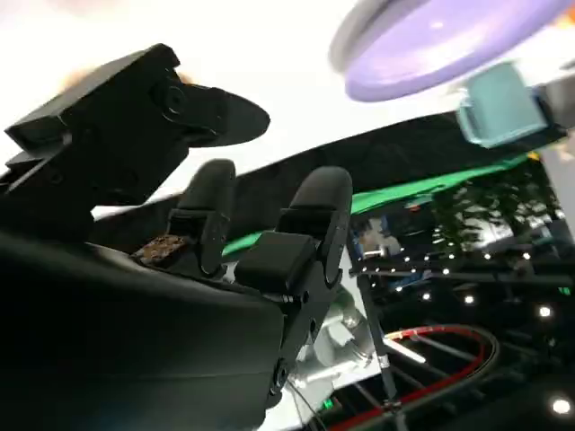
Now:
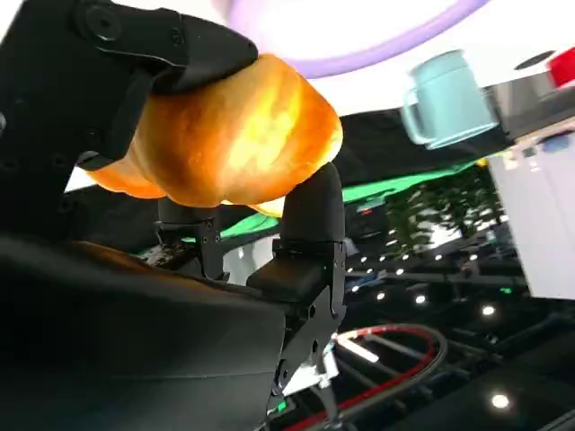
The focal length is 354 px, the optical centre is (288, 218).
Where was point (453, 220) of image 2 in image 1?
[503, 216]
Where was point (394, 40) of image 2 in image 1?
[456, 63]
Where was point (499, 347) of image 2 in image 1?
[559, 350]
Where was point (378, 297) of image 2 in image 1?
[424, 298]
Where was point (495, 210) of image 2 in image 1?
[549, 205]
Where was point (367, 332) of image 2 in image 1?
[412, 333]
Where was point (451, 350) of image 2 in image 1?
[504, 352]
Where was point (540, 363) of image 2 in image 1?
out of view
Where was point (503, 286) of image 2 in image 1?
[561, 286]
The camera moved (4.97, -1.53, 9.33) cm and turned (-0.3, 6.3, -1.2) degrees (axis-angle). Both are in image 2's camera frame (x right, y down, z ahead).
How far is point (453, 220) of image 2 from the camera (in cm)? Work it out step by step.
Match in image 1: (503, 216)
Lens distortion: small
With the camera's turn undone = (503, 216) rotated by (0.3, -6.3, 1.2) degrees = (453, 218)
Shift in y = 218 - 220 = -2 px, too small to triangulate
Depth by eye ≈ 436.9 cm
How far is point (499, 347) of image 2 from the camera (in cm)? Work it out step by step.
Match in image 1: (559, 350)
Lens distortion: small
With the camera's turn undone = (559, 350) rotated by (0.3, -6.3, 1.2) degrees = (499, 343)
Shift in y = 343 - 347 = -4 px, too small to triangulate
Depth by eye ≈ 400.0 cm
